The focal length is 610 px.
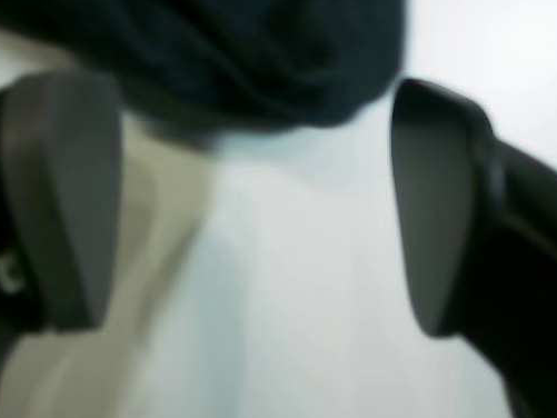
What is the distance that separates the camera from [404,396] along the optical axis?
17.2cm

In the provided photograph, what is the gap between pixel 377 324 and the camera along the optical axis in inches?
6.64

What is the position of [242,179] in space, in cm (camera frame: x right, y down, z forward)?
(-1.0, -0.8, 15.9)

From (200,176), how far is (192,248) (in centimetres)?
1.9

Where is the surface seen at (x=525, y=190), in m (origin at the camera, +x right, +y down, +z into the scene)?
(0.031, -0.002, 0.079)

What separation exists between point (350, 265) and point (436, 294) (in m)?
0.076

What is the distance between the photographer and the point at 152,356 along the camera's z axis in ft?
0.528

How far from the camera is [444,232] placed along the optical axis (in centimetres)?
8.7

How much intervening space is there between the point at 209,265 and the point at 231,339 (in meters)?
0.021

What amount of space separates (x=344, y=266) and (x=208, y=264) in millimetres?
36

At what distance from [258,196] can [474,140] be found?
0.086 meters

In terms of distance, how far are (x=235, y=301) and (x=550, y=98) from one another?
0.105 meters

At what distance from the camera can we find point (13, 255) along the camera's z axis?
0.084 m

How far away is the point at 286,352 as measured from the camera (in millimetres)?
165

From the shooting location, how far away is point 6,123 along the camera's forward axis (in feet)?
0.253

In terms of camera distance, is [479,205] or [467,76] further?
[467,76]

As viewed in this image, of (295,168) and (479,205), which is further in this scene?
(295,168)

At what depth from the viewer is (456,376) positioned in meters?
0.176

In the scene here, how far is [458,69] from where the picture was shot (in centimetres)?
16.8

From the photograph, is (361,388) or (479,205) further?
(361,388)

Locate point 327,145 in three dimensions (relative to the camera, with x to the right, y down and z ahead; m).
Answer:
(0.013, -0.017, 0.163)
